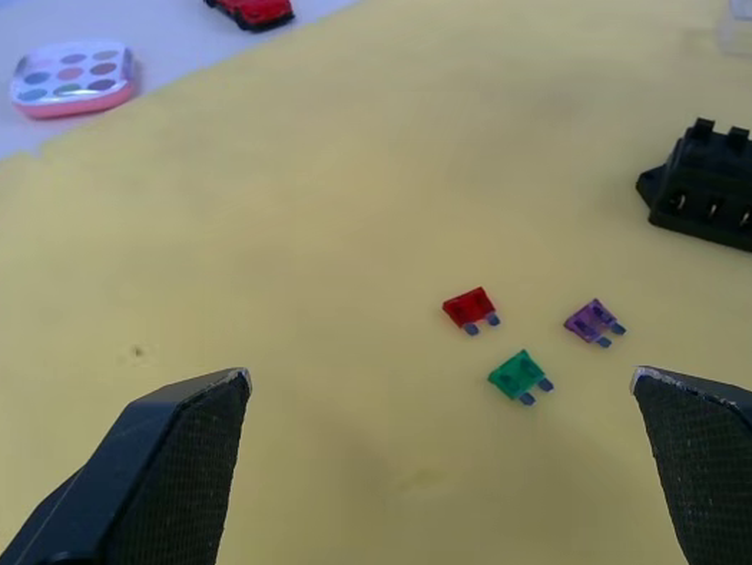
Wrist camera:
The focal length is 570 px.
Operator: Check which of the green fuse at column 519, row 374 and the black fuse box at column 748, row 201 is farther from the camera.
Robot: The black fuse box.
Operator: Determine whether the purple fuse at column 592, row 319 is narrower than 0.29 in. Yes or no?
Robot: No.
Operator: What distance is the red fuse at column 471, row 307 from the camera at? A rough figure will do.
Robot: 9 in.
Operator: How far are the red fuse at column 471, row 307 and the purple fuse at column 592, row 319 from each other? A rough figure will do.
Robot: 2 in.
